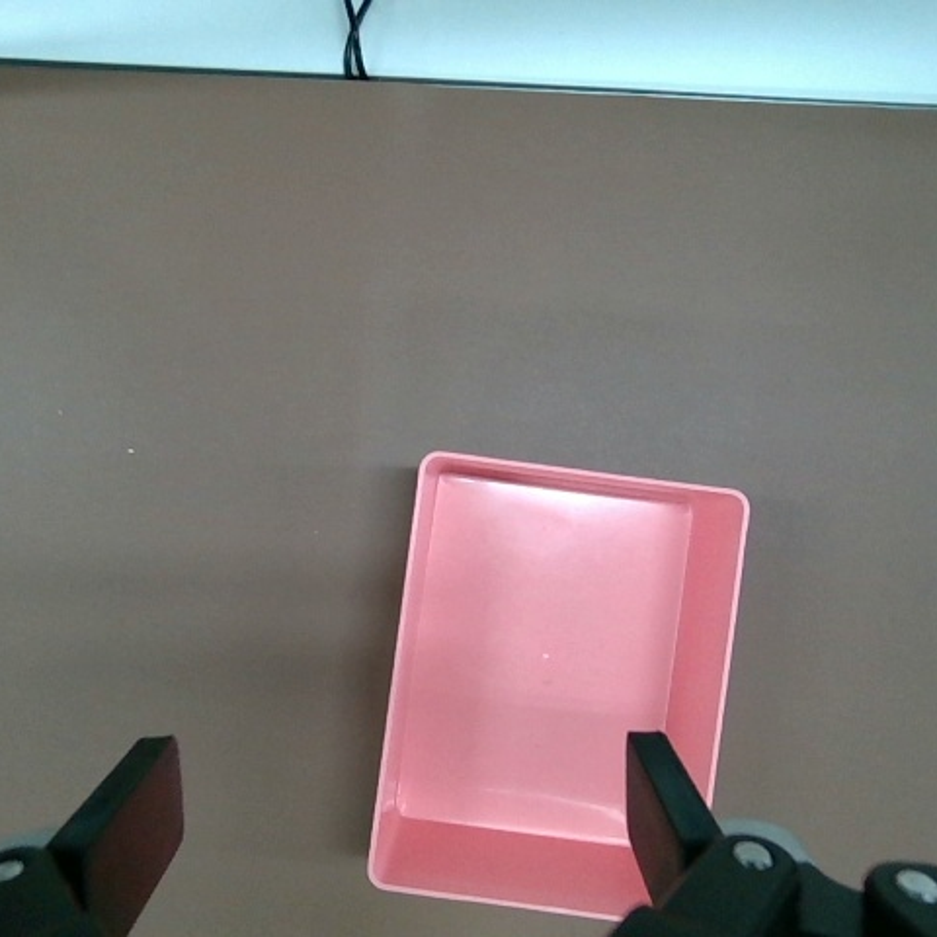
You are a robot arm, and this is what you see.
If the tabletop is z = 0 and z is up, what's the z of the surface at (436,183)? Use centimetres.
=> Approximately 0.0 centimetres.
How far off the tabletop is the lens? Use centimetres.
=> Approximately 64.2 centimetres.
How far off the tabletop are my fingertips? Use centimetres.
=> Approximately 47.7 centimetres.
